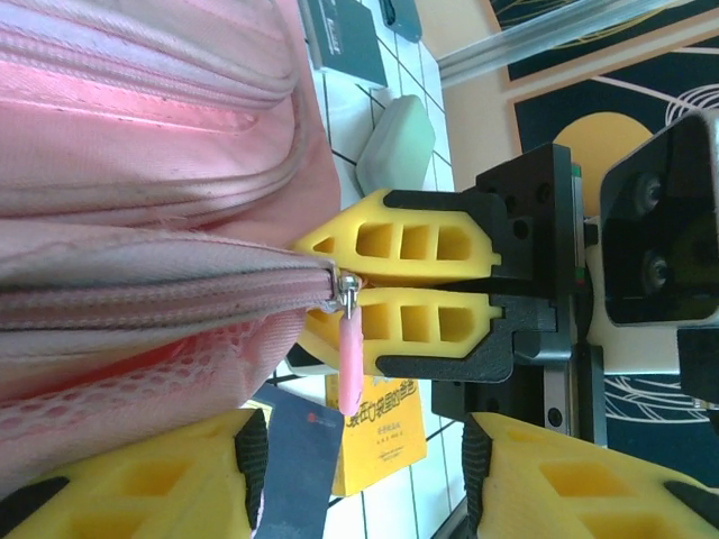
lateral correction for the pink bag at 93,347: left
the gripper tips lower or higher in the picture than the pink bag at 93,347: lower
